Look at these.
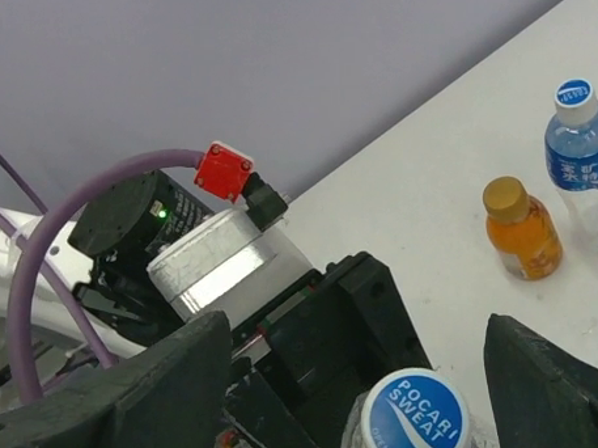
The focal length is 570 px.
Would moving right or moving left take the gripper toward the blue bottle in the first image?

right

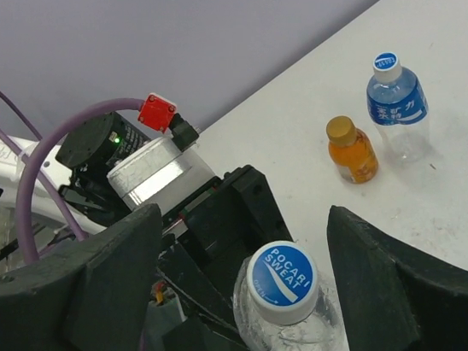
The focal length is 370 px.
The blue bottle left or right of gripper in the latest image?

right

